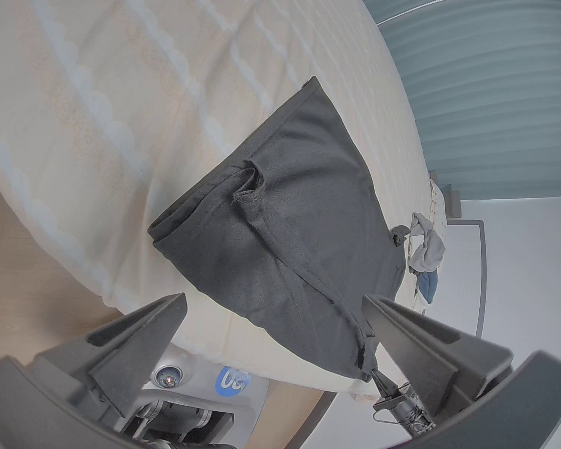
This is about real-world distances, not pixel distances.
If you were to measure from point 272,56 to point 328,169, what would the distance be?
0.164 m

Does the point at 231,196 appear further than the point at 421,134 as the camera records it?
No

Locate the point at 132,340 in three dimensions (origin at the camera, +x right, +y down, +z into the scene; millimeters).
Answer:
(-49, 41, 50)

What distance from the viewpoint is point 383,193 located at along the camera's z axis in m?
0.428

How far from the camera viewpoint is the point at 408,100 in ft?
2.973

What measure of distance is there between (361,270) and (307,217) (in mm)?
197

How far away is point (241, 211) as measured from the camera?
16.2 centimetres

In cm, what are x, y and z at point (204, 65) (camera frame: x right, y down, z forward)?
(-6.8, -14.2, 13.0)

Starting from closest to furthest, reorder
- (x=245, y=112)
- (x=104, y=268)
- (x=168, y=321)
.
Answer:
1. (x=168, y=321)
2. (x=104, y=268)
3. (x=245, y=112)

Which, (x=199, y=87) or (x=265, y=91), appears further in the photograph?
(x=265, y=91)

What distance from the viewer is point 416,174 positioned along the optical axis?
817 mm

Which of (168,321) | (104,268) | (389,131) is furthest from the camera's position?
(389,131)

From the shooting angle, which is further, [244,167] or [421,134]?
[421,134]

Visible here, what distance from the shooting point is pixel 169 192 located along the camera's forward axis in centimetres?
12.5

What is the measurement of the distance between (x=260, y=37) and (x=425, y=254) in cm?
80.7

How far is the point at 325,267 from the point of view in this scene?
0.836 feet

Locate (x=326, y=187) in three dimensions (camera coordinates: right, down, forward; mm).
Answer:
(62, -48, 250)

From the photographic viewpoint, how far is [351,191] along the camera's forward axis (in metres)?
0.297

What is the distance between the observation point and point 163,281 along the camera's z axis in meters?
0.126

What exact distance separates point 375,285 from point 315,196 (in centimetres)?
29.4

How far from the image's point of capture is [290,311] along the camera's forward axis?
0.209 metres

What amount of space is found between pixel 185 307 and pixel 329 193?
21.8cm

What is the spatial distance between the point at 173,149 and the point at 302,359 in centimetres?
29.1
